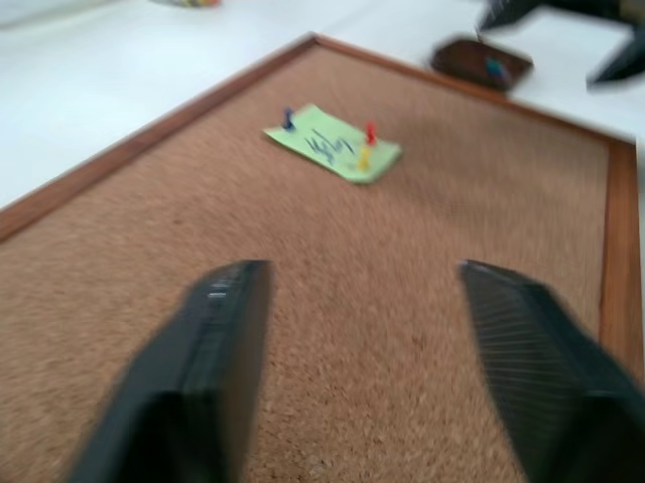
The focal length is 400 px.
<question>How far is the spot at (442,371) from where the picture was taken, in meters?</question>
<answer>0.163 meters</answer>
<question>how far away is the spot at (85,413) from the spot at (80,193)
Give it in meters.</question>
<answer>0.125 meters</answer>
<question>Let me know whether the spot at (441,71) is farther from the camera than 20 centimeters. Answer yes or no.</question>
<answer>yes</answer>
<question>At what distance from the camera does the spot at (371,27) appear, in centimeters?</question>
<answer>45.3 centimeters</answer>
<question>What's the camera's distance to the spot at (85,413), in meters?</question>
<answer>0.140 meters</answer>
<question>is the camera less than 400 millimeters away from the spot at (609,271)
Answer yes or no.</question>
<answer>yes</answer>
